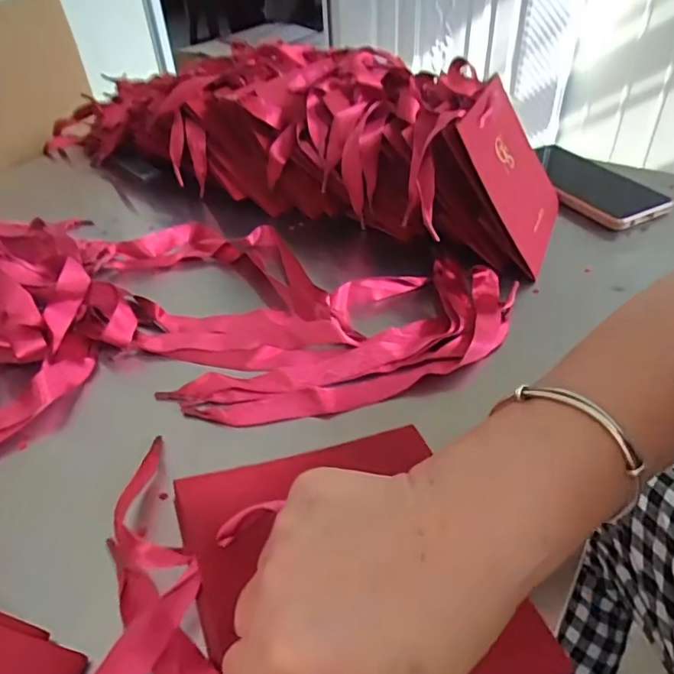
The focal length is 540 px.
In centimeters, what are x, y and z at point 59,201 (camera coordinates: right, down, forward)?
(-38.4, -18.8, 75.3)

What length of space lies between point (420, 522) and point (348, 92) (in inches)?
16.69

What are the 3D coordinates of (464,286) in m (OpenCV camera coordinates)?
(0.103, -0.040, 0.436)

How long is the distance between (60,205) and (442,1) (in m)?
1.616

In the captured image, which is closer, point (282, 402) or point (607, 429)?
point (607, 429)

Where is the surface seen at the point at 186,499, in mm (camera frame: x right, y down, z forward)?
(-73, 78, 262)

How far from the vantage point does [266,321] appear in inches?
16.14

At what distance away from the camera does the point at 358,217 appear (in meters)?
0.511

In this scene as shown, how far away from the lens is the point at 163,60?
4.556ft

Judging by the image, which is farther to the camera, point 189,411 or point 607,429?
point 189,411

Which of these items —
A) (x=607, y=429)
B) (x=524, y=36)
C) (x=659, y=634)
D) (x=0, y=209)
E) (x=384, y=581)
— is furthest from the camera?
(x=524, y=36)

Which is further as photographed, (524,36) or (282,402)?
(524,36)

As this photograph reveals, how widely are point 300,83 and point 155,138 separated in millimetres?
171

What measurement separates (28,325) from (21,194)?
448mm

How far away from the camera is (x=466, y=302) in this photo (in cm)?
41.7

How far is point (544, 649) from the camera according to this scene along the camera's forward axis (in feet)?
0.748

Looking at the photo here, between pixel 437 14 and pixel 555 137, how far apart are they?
59.6cm

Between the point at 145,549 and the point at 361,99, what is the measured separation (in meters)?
0.406

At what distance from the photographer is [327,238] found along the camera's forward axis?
1.728 ft

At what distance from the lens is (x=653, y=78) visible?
1.758 metres

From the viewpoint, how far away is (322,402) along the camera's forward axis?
34.6 centimetres

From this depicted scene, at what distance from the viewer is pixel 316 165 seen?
0.507 metres

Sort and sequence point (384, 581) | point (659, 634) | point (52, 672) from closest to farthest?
point (384, 581), point (52, 672), point (659, 634)
